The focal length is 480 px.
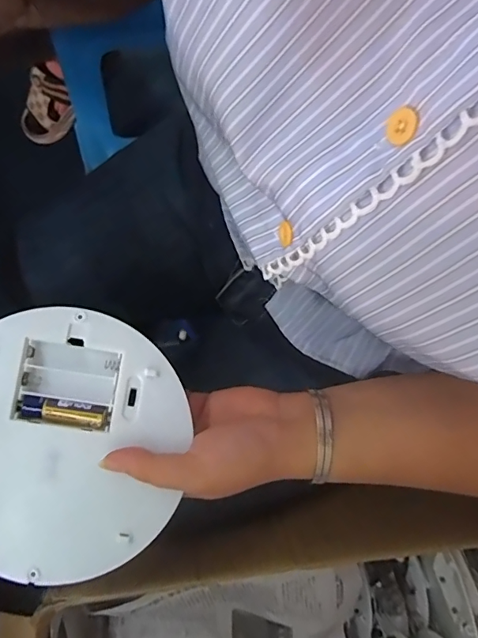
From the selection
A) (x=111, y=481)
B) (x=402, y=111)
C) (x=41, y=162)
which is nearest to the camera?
(x=402, y=111)

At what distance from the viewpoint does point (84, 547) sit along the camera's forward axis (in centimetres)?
25.7

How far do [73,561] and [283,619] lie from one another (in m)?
0.277

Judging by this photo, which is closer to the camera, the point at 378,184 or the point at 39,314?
the point at 378,184

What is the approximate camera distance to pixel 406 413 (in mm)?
286

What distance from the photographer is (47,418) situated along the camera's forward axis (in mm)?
269

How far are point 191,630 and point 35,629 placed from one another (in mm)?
185

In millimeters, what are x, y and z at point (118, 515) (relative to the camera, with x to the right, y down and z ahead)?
(-69, 111, 264)

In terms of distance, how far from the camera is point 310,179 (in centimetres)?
20.4

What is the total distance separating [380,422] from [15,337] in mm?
217

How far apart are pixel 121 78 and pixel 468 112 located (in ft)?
3.891

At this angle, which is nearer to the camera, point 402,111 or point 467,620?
point 402,111

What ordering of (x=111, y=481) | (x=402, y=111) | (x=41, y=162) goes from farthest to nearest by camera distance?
1. (x=41, y=162)
2. (x=111, y=481)
3. (x=402, y=111)

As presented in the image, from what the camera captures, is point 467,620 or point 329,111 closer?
point 329,111

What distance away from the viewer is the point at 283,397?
300mm

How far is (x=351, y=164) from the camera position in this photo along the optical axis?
0.195 m

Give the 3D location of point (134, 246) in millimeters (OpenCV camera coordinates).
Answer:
(-108, -75, 483)

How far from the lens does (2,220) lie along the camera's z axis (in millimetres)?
1024

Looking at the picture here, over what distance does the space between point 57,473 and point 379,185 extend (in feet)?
0.729

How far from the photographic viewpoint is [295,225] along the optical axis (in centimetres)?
22.1

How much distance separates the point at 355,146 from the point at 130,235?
0.329 m

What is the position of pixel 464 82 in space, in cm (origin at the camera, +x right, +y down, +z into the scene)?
(7.2, -7.6, 16.0)

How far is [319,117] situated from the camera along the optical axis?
0.200m
